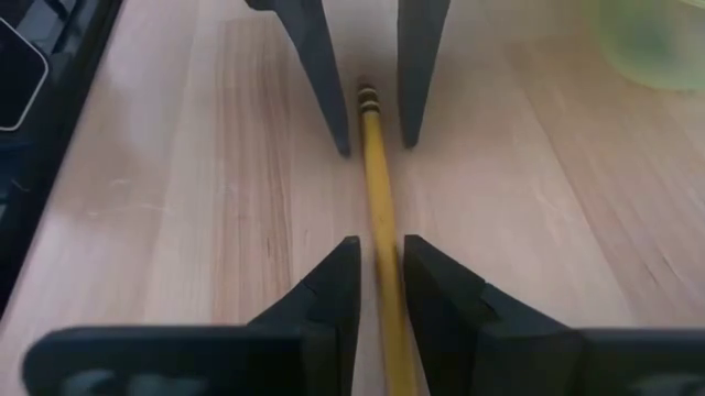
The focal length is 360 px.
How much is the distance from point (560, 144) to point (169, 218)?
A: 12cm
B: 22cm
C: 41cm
A: 12cm
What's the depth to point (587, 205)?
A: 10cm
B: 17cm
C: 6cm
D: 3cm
A: 10cm
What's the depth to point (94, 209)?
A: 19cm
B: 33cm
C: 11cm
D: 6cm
C: 11cm
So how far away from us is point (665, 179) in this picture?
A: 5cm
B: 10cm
B: 10cm
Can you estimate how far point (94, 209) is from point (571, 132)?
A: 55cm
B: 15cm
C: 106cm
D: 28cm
B: 15cm
